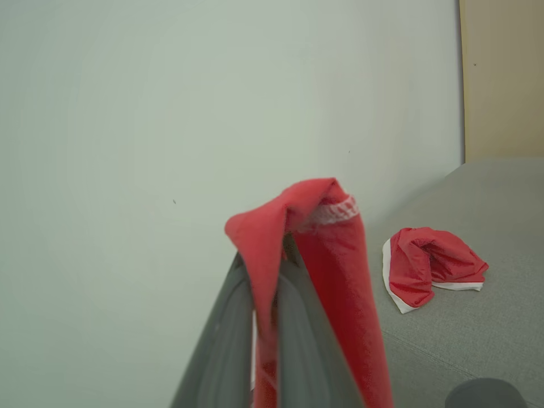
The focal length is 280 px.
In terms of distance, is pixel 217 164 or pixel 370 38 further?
pixel 370 38

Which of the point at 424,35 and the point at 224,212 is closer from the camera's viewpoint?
the point at 224,212

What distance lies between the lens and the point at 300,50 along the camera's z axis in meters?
0.70

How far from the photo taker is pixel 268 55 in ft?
2.13

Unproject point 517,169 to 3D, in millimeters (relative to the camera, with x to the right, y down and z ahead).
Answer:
(827, -116, 916)

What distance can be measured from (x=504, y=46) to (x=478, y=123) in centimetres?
31.7

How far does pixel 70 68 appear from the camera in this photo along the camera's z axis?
0.42 meters

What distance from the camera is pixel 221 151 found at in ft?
2.00

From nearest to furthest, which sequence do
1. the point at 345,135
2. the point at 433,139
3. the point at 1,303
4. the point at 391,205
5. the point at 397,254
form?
the point at 1,303 → the point at 397,254 → the point at 345,135 → the point at 391,205 → the point at 433,139

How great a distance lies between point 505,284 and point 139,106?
2.366 ft

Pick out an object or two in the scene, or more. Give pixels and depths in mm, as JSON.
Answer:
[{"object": "beige panel", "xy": [543, 79], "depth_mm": 1041}]

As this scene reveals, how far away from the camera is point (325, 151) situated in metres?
0.81

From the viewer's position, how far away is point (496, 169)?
963 millimetres

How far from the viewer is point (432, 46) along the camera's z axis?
3.735 ft

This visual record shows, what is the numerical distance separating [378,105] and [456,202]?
0.40 metres

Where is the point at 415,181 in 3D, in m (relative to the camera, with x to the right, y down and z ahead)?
(0.608, -0.095, 1.171)

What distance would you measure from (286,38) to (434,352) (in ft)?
2.35

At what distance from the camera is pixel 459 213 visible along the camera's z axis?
728 millimetres
